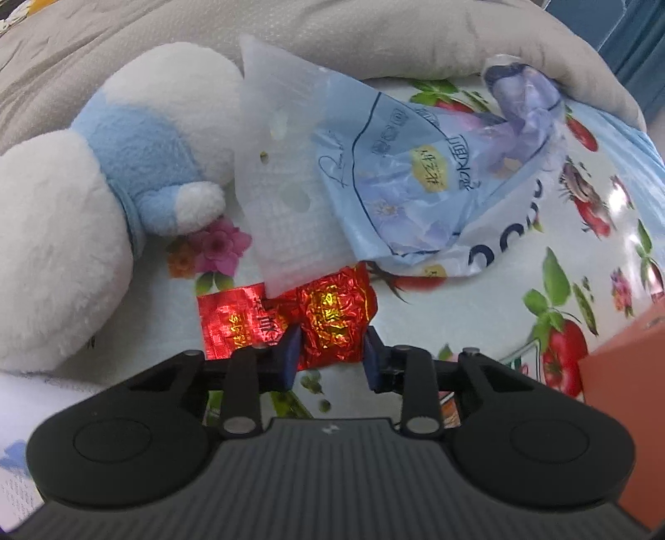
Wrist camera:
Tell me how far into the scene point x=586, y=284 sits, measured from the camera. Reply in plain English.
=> The depth of point x=586, y=284 is 21.7cm.
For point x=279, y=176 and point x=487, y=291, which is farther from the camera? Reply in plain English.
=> Comparing how far point x=279, y=176 and point x=487, y=291 are from the camera, the farther is point x=487, y=291.
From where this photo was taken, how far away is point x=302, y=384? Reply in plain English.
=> Point x=302, y=384 sits 16.0cm from the camera.
